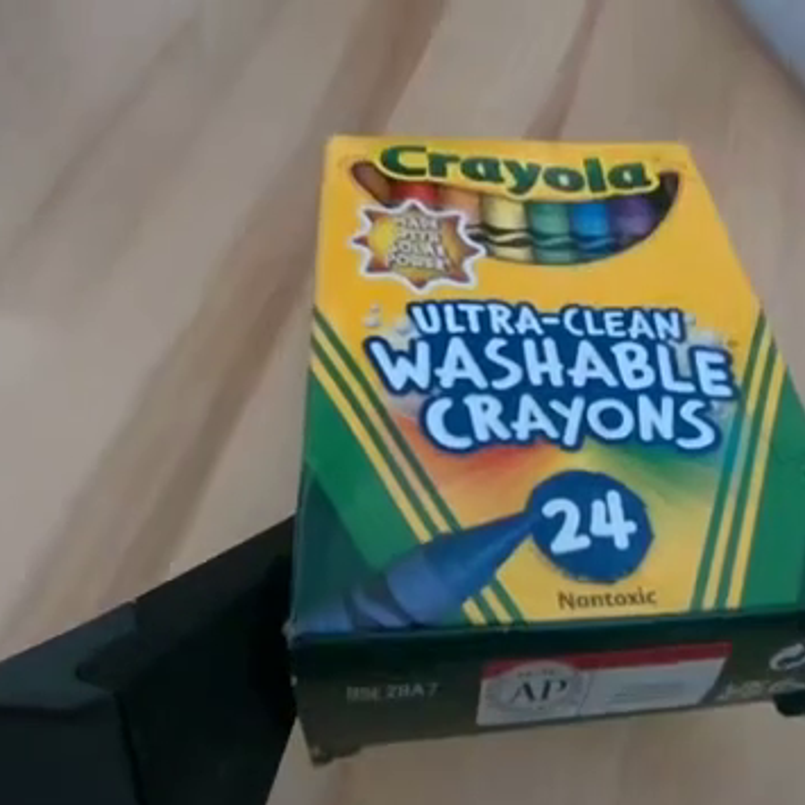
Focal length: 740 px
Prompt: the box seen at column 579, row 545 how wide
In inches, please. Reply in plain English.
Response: To fit around the box seen at column 579, row 545, the fingers should spread 2.6 in.

